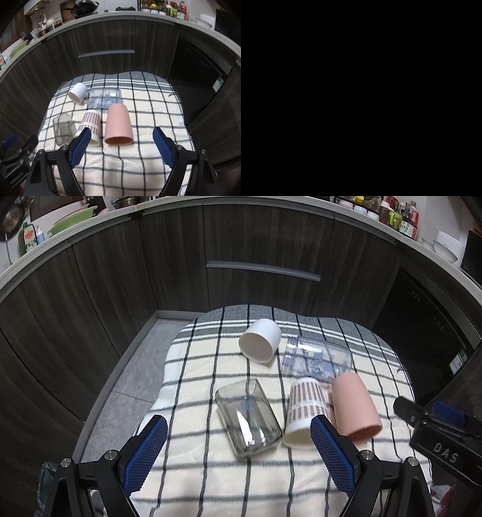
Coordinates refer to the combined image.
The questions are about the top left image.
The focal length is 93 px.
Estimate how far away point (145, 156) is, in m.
0.22
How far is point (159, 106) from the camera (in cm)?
32.0
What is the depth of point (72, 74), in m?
1.01
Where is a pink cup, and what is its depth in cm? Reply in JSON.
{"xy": [118, 125], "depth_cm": 21.6}
